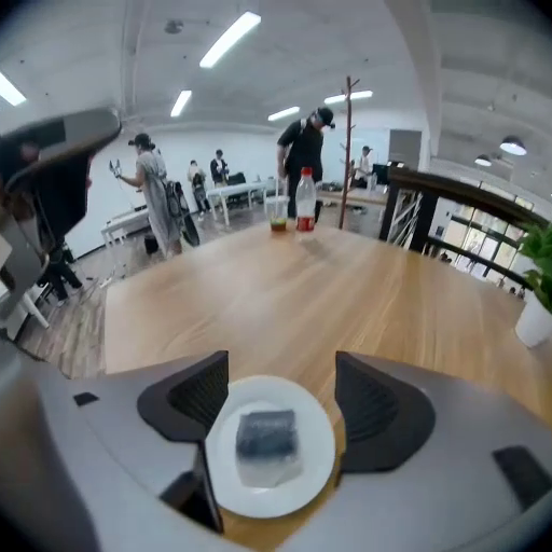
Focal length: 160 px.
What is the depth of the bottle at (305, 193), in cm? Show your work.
True size ≈ 19.8 cm
Endpoints: (305, 167), (305, 231)
Apparent size = 231 − 167 = 64 px
Distance = focal length × true size ÷ apparent size = 160 × 19.8 ÷ 64 = 49.5 cm
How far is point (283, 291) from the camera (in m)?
0.35
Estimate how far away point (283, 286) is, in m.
0.36
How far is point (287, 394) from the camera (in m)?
0.17
